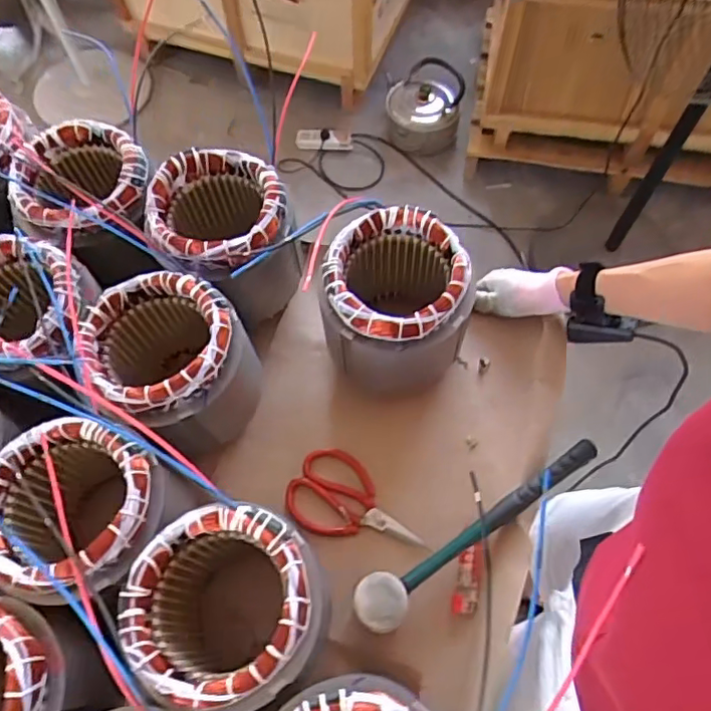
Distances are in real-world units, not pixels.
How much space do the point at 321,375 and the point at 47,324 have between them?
0.29 metres

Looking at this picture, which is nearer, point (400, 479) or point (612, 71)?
point (400, 479)

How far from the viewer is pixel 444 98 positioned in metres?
1.88

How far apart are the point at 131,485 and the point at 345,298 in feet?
0.80

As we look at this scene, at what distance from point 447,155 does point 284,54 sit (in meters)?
0.58

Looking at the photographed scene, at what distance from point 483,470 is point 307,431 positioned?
19.8cm

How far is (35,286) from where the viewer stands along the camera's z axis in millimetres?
558

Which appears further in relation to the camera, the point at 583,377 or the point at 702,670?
the point at 583,377

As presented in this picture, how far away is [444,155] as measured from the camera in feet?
5.89

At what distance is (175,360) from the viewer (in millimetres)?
680

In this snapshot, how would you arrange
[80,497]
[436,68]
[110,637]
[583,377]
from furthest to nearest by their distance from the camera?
[436,68] > [583,377] > [80,497] > [110,637]

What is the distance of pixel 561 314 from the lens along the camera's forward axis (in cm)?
66.7

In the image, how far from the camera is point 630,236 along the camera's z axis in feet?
5.19

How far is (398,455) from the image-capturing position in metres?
0.64

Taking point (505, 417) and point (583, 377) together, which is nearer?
point (505, 417)

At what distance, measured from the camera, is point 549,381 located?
655 millimetres

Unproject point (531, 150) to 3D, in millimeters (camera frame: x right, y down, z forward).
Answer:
(518, -603, 1736)

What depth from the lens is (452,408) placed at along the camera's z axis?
0.66 meters

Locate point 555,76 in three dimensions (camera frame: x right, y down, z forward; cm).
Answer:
(51.4, -71.5, 151.7)

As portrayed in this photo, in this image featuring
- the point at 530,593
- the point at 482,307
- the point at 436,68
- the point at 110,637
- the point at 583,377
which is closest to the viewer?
the point at 110,637

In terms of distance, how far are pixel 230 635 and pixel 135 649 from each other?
0.13m

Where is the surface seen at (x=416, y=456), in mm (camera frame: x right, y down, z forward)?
(66, 109, 639)

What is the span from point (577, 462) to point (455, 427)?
0.13 m
